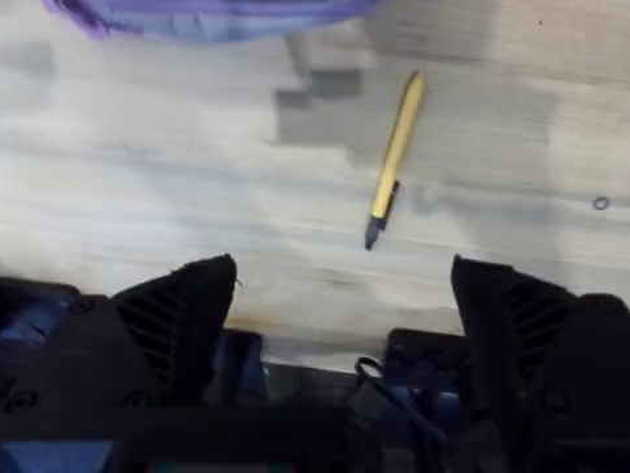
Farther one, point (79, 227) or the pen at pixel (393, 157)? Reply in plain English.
That's point (79, 227).
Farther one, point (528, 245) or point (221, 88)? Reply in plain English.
That's point (528, 245).
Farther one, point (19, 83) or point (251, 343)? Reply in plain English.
That's point (251, 343).
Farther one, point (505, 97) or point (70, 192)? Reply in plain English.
That's point (70, 192).
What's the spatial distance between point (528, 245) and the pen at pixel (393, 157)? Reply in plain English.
My estimate is 0.146 m.
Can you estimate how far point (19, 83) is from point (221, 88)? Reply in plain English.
I'd say 0.147 m.
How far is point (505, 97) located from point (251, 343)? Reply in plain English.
~0.316 m
